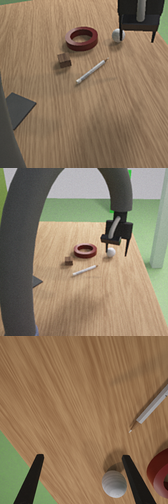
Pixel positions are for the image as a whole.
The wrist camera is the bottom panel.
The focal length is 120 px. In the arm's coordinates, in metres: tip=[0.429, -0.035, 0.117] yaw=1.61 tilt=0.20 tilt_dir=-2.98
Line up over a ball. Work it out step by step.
Ball: pixel (114, 484)
Spot straight below the gripper: (82, 418)
Offset right in the picture: about 0.054 m
Offset up in the picture: about -0.101 m
Picture right, in the arm's axes = (cos(yaw), sin(yaw)) = (cos(1.61), sin(1.61)) = (-0.039, 0.999)
Picture up, in the arm's axes = (-sin(yaw), cos(yaw)) = (-0.999, -0.039)
Move = offset right * picture right + offset up * picture up = 0.054 * (-0.039, 0.999) + (-0.101) * (-0.999, -0.039) = (0.099, 0.058) m
Goal = tip + move = (0.429, -0.035) + (0.099, 0.058) = (0.528, 0.023) m
Length of the move = sqrt(0.099^2 + 0.058^2) = 0.115 m
Lined up before the move (within 0.02 m)? 0.115 >= 0.02, so no
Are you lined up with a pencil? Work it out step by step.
Pencil: pixel (162, 394)
Spot straight below the gripper: (82, 418)
Offset right in the picture: about 0.106 m
Offset up in the picture: about 0.040 m
Picture right, in the arm's axes = (cos(yaw), sin(yaw)) = (cos(1.61), sin(1.61)) = (-0.039, 0.999)
Picture up, in the arm's axes = (-sin(yaw), cos(yaw)) = (-0.999, -0.039)
Move = offset right * picture right + offset up * picture up = 0.106 * (-0.039, 0.999) + 0.040 * (-0.999, -0.039) = (-0.044, 0.104) m
Goal = tip + move = (0.429, -0.035) + (-0.044, 0.104) = (0.385, 0.069) m
Length of the move = sqrt((-0.044)^2 + 0.104^2) = 0.113 m
Lined up (within 0.02 m)? 0.113 >= 0.02, so no
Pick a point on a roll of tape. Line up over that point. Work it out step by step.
Roll of tape: pixel (166, 465)
Spot straight below the gripper: (82, 418)
Offset right in the picture: about 0.134 m
Offset up in the picture: about -0.069 m
Picture right, in the arm's axes = (cos(yaw), sin(yaw)) = (cos(1.61), sin(1.61)) = (-0.039, 0.999)
Picture up, in the arm's axes = (-sin(yaw), cos(yaw)) = (-0.999, -0.039)
Move = offset right * picture right + offset up * picture up = 0.134 * (-0.039, 0.999) + (-0.069) * (-0.999, -0.039) = (0.064, 0.137) m
Goal = tip + move = (0.429, -0.035) + (0.064, 0.137) = (0.493, 0.102) m
Length of the move = sqrt(0.064^2 + 0.137^2) = 0.151 m
Lined up before the move (within 0.02 m)? 0.151 >= 0.02, so no
